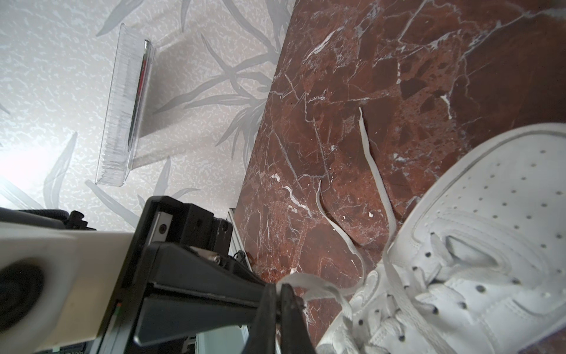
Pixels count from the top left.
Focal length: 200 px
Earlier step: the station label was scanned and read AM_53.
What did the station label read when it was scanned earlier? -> The station label read AM_53.
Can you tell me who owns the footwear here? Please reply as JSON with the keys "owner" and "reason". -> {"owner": null, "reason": "The photo doesn't show who it belongs to, so I can't tell."}
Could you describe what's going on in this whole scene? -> A black gripper reaches toward a white lace-up shoe with small perforations, resting on a reddish-brown surface with pale marble-like veins. Its laces are loose, with ends trailing across the surface. Beyond it is a pale area with a grey leaf pattern and a clear, tray-like object.
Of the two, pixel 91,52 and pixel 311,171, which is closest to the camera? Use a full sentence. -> The nearer to the camera, of pixel 91,52 and pixel 311,171, is pixel 311,171.
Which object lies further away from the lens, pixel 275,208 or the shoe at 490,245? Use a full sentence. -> Given pixel 275,208 and the shoe at 490,245, the farther one from the lens is pixel 275,208.
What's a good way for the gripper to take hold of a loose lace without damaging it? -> Pinch it gently near its free end and lift slowly so it doesn't snag or pull tight.
